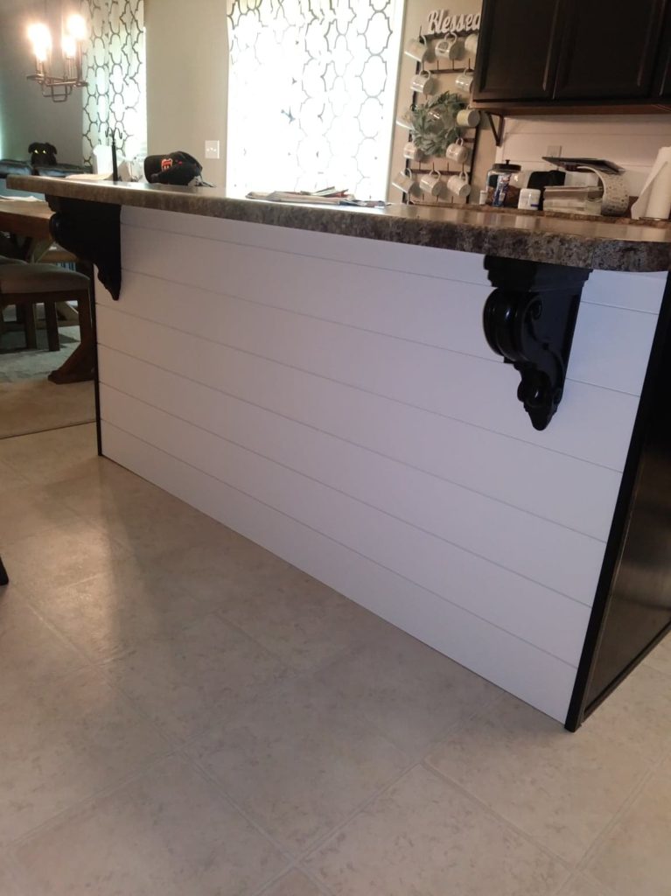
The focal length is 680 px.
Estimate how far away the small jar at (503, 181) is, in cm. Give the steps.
Endpoints: (504, 161), (504, 207)
True span ≈ 20.9 cm
Span in pixels = 207 - 161 = 46 px
Depth = focal length * true span / span in pixels = 680 * 20.9 / 46 = 309.0 cm
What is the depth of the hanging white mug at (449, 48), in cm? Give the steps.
Endpoints: (434, 48), (463, 48)
True span ≈ 13.8 cm
Span in pixels = 463 - 434 = 29 px
Depth = focal length * true span / span in pixels = 680 * 13.8 / 29 = 323.6 cm
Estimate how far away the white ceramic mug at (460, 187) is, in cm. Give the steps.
Endpoints: (461, 172), (461, 198)
True span ≈ 13.0 cm
Span in pixels = 198 - 172 = 26 px
Depth = focal length * true span / span in pixels = 680 * 13.0 / 26 = 340.0 cm
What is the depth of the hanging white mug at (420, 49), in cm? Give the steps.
Endpoints: (404, 50), (431, 49)
True span ≈ 13.6 cm
Span in pixels = sqrt((431 - 404)^2 + (50 - 49)^2) = 27 px
Depth = focal length * true span / span in pixels = 680 * 13.6 / 27 = 342.5 cm
